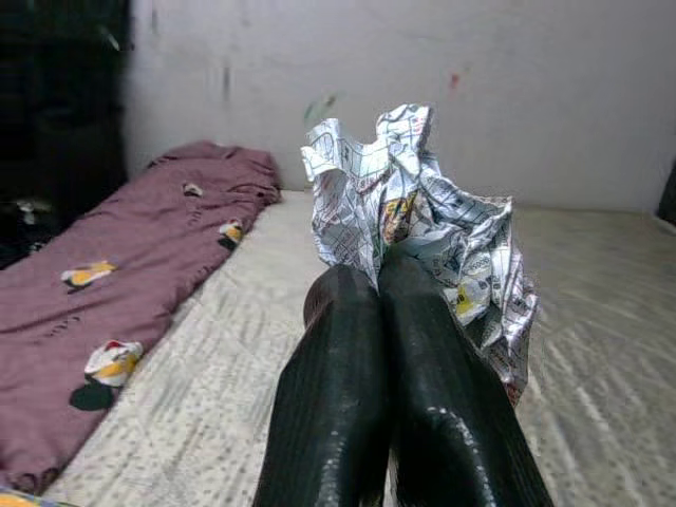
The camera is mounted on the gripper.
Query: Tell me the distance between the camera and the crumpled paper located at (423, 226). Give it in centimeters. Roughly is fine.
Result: 12
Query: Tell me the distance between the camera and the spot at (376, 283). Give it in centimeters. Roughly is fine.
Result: 10
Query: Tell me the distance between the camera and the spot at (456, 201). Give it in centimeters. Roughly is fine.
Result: 12
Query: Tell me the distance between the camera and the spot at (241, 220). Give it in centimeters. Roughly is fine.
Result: 116
